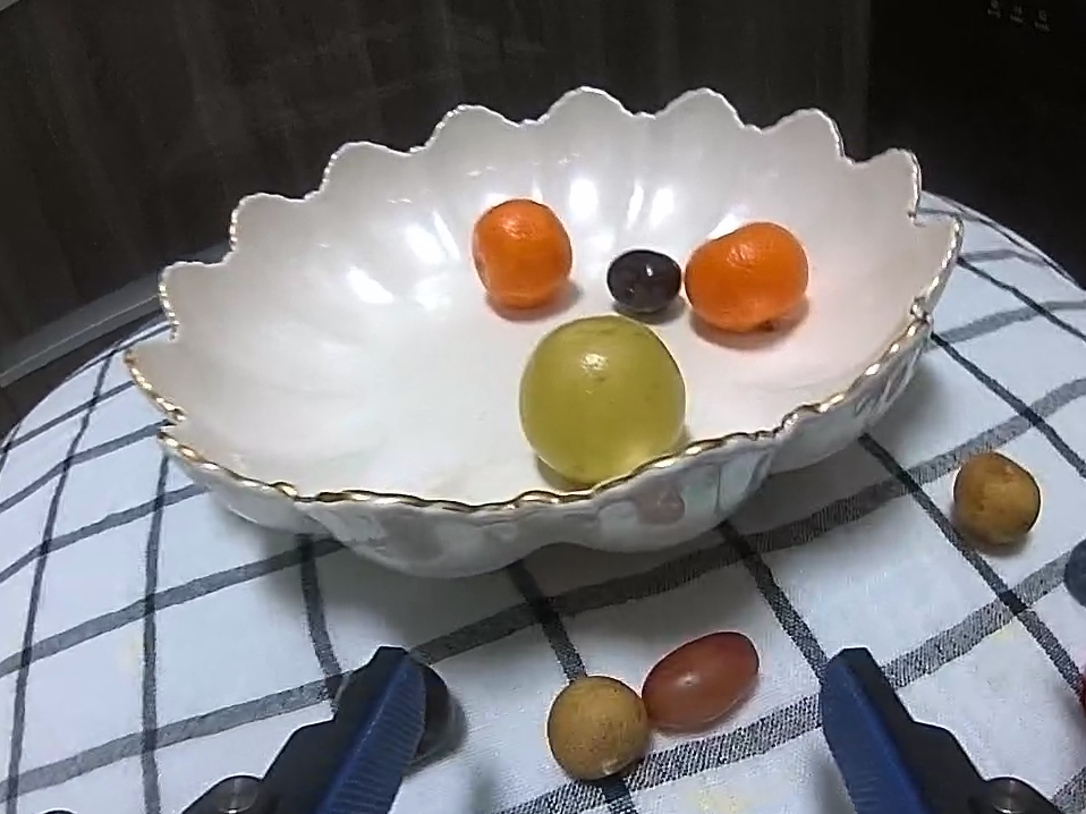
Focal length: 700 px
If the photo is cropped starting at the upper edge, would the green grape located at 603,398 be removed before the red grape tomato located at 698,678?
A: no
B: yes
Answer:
B
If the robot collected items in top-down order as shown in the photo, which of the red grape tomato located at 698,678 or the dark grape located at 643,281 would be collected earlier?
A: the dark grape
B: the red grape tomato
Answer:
A
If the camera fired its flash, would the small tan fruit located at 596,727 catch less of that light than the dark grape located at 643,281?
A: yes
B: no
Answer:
B
